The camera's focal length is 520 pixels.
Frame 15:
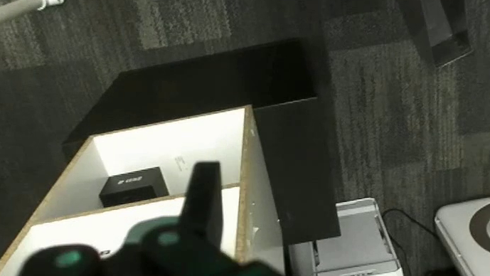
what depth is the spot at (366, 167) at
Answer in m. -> 1.55m
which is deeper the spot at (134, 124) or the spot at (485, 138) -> The spot at (485, 138)
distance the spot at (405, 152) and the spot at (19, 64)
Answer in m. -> 1.11m
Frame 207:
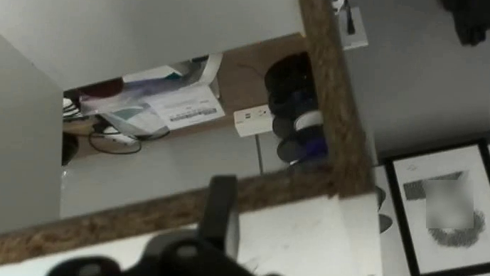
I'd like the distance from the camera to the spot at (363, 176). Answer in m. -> 0.16m
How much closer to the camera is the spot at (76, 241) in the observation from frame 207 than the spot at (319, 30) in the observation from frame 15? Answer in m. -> 1.22m
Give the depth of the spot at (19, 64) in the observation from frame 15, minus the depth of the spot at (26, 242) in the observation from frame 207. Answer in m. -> 1.28m
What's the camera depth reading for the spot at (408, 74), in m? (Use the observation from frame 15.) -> 1.44m
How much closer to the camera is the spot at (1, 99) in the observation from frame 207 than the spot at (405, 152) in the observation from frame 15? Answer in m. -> 1.05m
